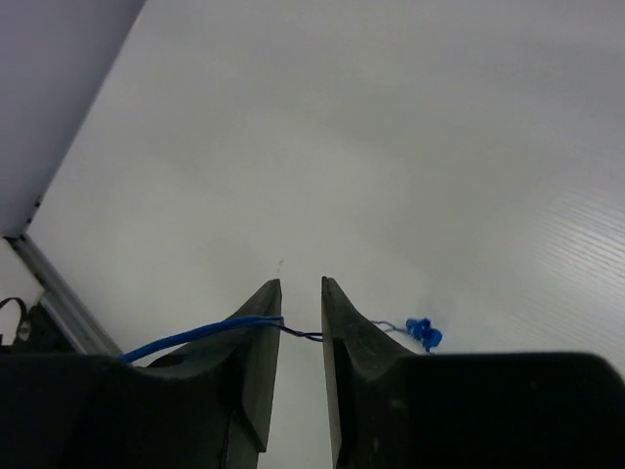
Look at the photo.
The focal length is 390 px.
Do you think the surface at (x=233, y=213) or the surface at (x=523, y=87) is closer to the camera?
the surface at (x=523, y=87)
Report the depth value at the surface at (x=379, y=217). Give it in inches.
Somewhere near 13 in.
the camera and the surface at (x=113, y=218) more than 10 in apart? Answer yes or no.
yes
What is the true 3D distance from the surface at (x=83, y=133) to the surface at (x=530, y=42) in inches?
Around 23 in.
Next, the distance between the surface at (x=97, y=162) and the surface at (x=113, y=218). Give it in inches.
I get 4 in.
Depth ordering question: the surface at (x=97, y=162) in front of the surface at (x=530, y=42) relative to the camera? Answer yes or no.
no
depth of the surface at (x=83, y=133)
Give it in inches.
Roughly 22 in from the viewpoint.
